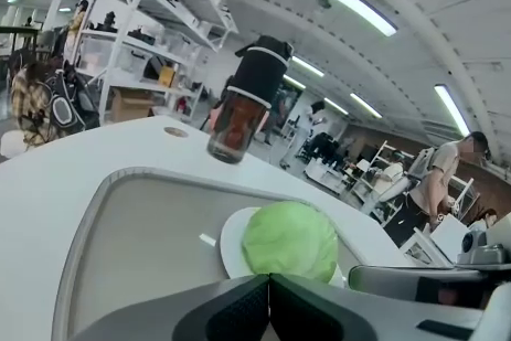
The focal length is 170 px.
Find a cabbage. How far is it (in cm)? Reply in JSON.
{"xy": [290, 242], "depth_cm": 12.5}
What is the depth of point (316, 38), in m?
2.70
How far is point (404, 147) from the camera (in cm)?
392.7
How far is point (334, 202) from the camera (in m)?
0.50
